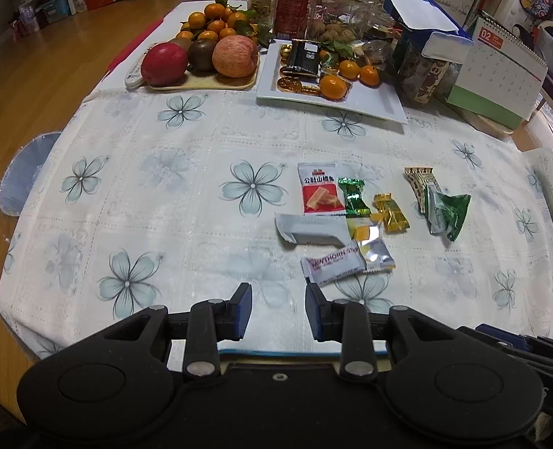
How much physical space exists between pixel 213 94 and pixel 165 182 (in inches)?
6.93

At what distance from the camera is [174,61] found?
0.356 metres

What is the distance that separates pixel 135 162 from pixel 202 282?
0.192 meters

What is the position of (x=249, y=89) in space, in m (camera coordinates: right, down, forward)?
(-0.045, -0.222, 0.402)

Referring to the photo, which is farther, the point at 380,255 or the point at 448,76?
the point at 448,76

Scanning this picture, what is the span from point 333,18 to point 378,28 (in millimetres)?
123

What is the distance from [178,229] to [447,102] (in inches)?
20.82

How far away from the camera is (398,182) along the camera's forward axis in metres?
0.347

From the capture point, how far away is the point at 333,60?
43.3 centimetres

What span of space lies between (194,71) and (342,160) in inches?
12.60

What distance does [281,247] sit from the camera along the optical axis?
289 millimetres

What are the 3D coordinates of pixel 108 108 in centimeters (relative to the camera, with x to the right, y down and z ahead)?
(-29.1, -20.0, 36.8)

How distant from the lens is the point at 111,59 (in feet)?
3.205

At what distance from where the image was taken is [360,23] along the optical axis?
469mm

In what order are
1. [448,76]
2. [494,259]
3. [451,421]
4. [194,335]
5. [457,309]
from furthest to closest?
[448,76] → [494,259] → [457,309] → [194,335] → [451,421]

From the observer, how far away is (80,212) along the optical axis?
0.283 metres

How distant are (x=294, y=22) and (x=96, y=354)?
607 millimetres

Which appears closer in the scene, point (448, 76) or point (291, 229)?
point (291, 229)

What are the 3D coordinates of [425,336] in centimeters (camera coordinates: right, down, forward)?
(5.2, 3.9, 7.7)

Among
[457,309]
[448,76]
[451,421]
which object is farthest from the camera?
[448,76]

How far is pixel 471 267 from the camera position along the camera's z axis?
0.297 m

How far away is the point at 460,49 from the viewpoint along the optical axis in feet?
0.957

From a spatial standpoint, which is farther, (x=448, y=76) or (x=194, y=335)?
(x=448, y=76)
